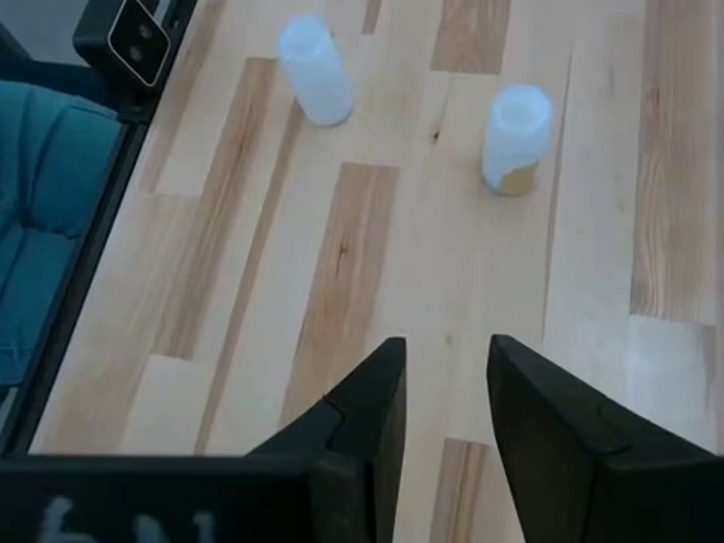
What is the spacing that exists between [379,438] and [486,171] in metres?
0.237

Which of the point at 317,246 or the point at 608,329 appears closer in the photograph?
the point at 608,329

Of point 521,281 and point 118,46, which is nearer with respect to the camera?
point 521,281

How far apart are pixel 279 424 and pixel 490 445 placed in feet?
0.368

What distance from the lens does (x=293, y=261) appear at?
0.297m

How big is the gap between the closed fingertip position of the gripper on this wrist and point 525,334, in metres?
0.167

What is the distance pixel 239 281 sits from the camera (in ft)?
0.983

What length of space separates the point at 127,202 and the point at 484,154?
231 millimetres

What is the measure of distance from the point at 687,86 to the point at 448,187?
0.161 m

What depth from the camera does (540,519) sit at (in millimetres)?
74

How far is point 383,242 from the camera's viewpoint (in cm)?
29.1

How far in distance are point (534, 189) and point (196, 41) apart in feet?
0.870

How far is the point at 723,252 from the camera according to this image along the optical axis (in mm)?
252

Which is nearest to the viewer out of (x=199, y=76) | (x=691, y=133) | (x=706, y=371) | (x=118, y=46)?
(x=706, y=371)

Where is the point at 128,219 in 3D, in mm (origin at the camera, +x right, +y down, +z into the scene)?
(-149, -33, 328)

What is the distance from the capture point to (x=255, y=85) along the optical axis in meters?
0.346

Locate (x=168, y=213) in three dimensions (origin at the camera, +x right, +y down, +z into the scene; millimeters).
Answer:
(-123, -37, 324)

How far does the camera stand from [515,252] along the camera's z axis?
274 mm

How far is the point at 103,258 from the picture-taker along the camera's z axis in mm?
322

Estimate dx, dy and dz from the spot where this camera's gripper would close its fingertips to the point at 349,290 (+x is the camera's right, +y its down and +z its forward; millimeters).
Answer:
(-26, -9, 177)

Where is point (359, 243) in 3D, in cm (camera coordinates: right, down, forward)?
(-0.1, -1.6, 29.3)

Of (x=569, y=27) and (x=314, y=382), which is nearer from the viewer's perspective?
(x=314, y=382)

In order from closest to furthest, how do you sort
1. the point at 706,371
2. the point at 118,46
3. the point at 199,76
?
the point at 706,371 → the point at 118,46 → the point at 199,76

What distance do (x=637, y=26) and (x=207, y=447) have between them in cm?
36.8

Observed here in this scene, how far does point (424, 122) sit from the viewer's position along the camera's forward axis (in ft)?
1.023

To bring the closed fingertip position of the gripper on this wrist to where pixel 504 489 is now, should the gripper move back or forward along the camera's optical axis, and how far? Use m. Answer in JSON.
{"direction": "forward", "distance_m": 0.129}

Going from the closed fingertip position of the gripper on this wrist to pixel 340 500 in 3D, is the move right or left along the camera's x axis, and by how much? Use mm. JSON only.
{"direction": "left", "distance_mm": 21}
